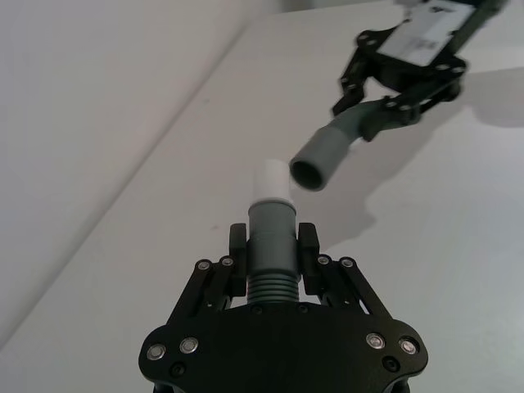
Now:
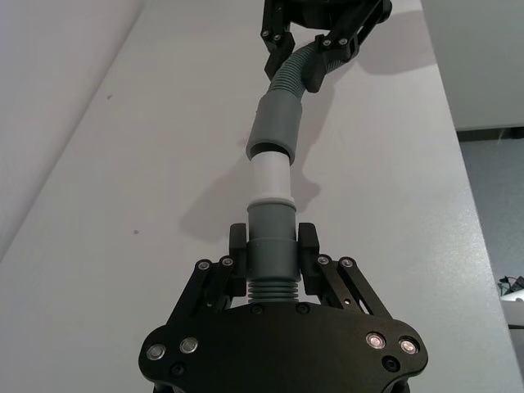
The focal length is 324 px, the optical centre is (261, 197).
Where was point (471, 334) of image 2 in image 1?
out of view
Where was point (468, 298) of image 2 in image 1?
out of view
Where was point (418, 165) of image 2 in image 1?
out of view
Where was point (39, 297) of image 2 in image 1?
[162, 245]
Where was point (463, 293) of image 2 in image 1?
out of view
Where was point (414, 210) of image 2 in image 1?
out of view
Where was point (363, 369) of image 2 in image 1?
on the gripper
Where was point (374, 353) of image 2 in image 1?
on the gripper
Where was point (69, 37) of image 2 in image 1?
[219, 26]
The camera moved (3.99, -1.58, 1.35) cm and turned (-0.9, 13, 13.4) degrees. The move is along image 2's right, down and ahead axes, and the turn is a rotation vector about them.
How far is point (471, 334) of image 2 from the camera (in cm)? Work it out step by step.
In image 1: out of view, so can't triangulate
Depth by eye ≈ 22.8 cm
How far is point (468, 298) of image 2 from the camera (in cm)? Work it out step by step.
In image 1: out of view, so can't triangulate
Depth by eye ≈ 24.1 cm
